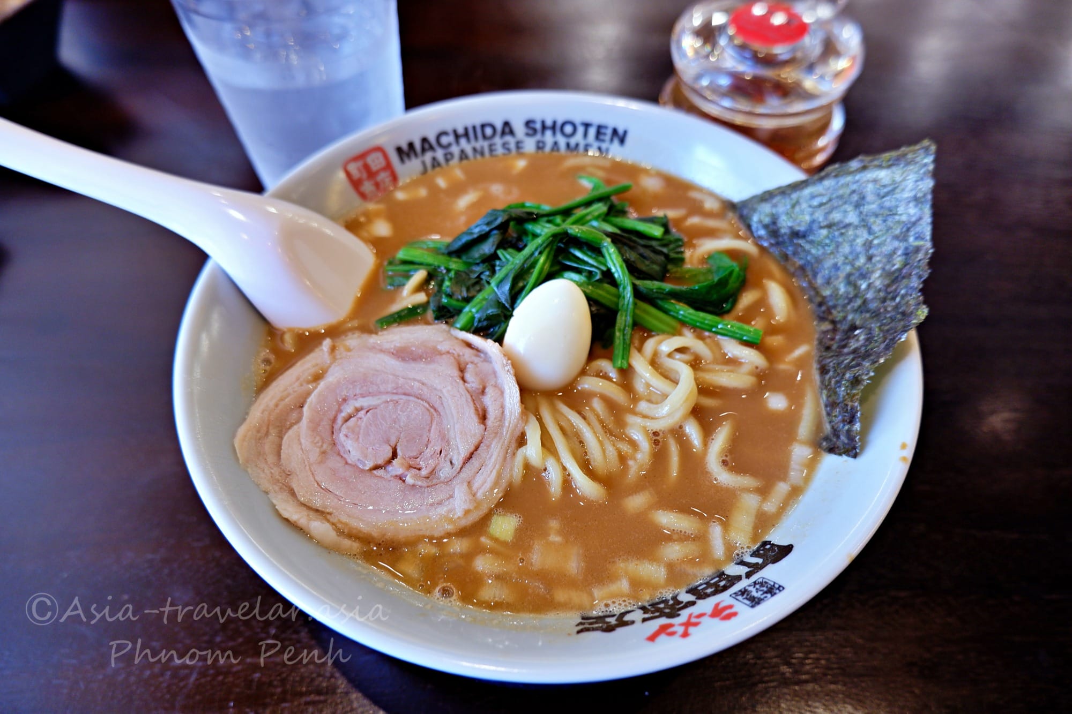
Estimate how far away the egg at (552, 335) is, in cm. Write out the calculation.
Endpoints: (547, 281), (546, 391)
Real span ~ 3.2 cm
Span in the image = sqrt((547 - 546)**2 + (391 - 281)**2) = 110 px
Focal length ~ 680 px
Distance from the camera = focal length * real span / span in the image = 680 * 3.2 / 110 = 19.8 cm
